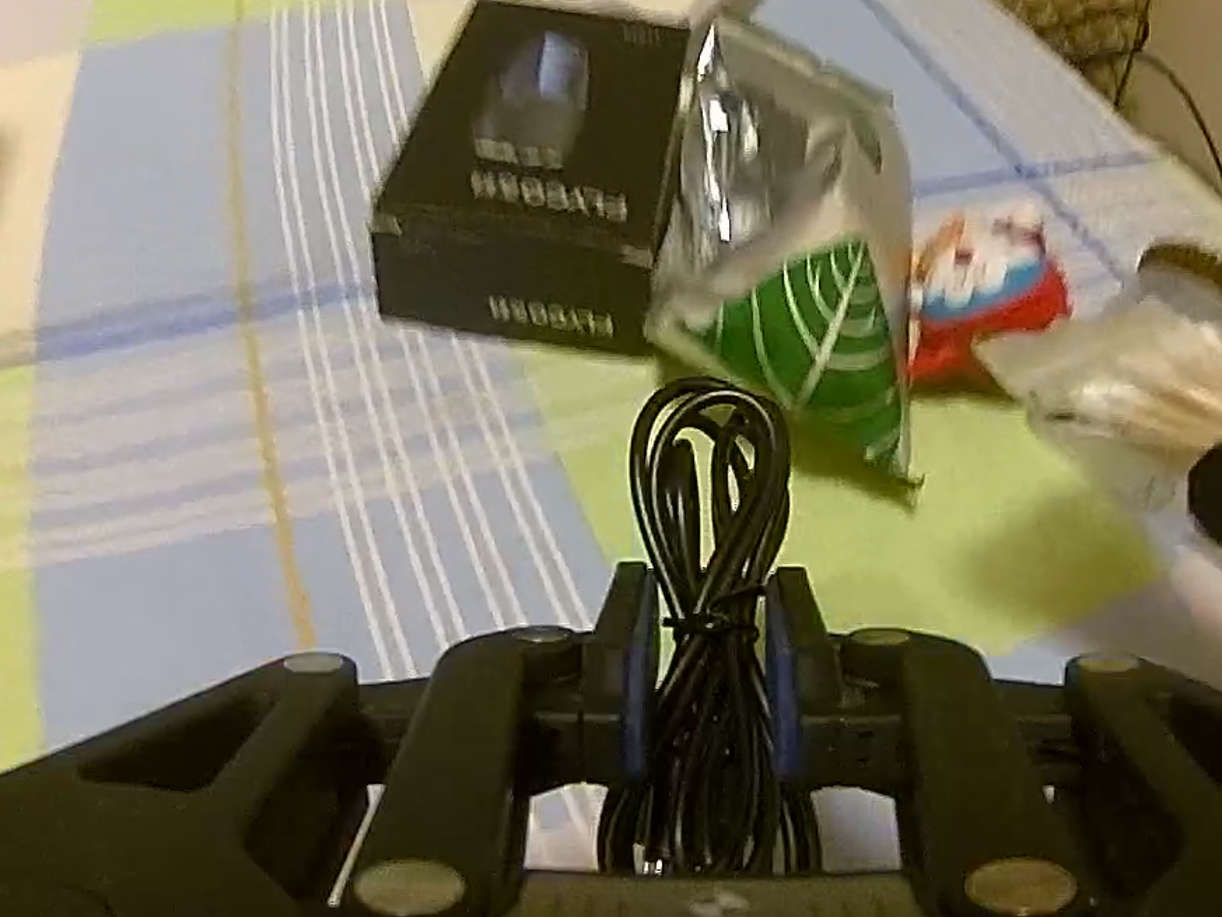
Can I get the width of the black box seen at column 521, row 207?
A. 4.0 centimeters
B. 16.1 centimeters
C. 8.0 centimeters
C
